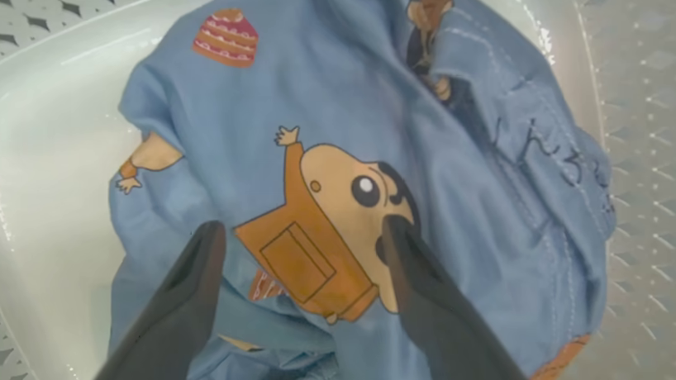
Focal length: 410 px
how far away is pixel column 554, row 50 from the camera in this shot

0.172m

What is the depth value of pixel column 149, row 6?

0.125m

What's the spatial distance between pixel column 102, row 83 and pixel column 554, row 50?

0.176m

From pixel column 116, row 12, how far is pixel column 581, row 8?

0.174m

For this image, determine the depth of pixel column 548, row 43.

0.171m

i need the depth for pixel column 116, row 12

0.122m

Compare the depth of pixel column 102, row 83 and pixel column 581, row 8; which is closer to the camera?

pixel column 102, row 83

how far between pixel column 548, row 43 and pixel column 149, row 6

0.154m

